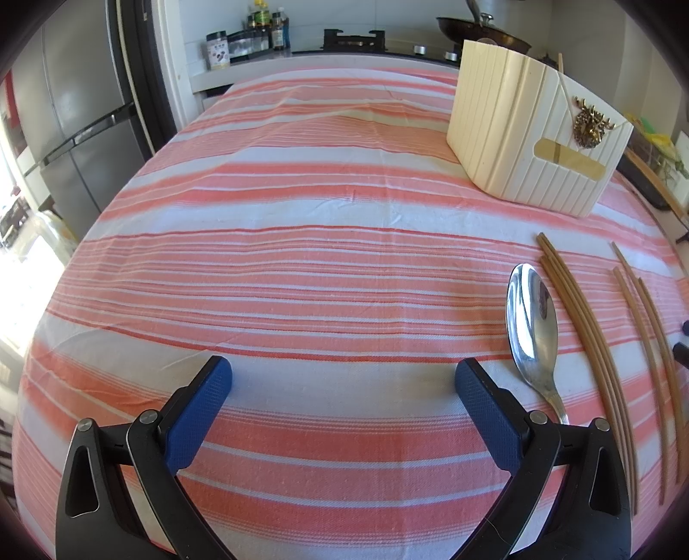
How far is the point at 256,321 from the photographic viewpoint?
123 millimetres

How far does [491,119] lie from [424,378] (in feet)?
0.625

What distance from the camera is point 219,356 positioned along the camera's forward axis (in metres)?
0.104

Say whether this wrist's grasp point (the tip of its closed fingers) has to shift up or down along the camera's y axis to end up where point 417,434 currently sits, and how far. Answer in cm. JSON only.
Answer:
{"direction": "down", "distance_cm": 2.6}

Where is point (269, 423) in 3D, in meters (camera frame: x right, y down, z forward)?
(-0.030, 0.056, 0.096)

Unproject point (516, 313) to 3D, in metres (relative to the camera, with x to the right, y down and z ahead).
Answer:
(0.082, 0.013, 0.105)

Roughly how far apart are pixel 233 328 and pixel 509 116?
0.224m

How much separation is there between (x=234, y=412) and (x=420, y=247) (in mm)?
131

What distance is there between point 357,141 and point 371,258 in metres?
0.150

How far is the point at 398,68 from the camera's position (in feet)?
1.376

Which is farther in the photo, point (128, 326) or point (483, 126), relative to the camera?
point (483, 126)

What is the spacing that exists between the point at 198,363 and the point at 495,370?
141 millimetres

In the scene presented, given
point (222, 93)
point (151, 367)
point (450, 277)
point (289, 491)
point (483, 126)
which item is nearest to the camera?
point (289, 491)

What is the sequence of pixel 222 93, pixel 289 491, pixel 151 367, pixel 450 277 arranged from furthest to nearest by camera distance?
pixel 222 93, pixel 450 277, pixel 151 367, pixel 289 491

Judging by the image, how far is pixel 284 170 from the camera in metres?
0.197

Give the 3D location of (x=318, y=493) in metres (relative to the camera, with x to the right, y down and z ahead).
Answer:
(-0.009, 0.080, 0.079)

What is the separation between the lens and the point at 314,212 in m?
0.167

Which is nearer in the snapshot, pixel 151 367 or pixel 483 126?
pixel 151 367

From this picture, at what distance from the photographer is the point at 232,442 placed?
0.089 m

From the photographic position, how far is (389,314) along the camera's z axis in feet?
0.411

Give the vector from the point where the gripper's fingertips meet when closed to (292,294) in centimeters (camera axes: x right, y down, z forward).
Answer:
(-2.5, -3.0, 0.1)

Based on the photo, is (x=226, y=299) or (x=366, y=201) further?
(x=366, y=201)

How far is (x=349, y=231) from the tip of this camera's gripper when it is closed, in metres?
0.072

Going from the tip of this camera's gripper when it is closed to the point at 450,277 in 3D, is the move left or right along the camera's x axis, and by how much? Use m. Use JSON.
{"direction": "right", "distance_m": 0.060}

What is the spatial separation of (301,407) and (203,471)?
5.4 centimetres

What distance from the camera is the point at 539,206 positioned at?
0.606 feet

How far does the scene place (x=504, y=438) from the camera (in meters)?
0.061
